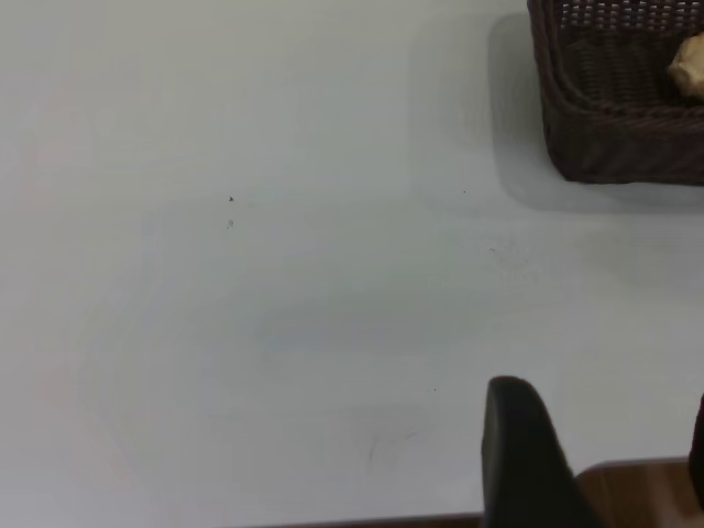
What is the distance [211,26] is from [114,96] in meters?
0.104

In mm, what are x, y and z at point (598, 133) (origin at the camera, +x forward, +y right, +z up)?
(428, 151, 87)

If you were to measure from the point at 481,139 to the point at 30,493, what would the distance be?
1.289ft

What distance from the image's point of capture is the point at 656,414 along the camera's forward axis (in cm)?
42.7

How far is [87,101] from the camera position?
0.542 metres

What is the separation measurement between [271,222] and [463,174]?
0.490 feet

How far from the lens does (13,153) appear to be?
519 millimetres

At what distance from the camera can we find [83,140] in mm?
525

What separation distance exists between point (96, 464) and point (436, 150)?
0.323 m

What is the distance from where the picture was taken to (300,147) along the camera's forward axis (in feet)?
1.712

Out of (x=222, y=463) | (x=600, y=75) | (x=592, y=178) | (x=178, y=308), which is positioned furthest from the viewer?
(x=600, y=75)

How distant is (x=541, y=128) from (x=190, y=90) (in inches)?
11.07

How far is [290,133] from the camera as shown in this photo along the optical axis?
52.8cm

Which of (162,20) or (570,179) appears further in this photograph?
(162,20)

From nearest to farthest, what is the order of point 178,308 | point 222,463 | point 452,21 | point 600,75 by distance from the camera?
point 222,463
point 178,308
point 600,75
point 452,21

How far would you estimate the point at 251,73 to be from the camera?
1.824ft

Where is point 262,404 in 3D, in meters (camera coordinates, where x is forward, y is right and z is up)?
(0.429, -0.062, -0.084)

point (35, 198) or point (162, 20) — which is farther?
point (162, 20)

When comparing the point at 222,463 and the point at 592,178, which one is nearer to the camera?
the point at 222,463

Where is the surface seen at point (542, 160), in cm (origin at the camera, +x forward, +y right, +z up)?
(51.6, 14.0, 8.6)

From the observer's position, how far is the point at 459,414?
42.6 cm

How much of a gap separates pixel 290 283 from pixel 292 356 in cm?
5.4

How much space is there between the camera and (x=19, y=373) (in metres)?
0.439
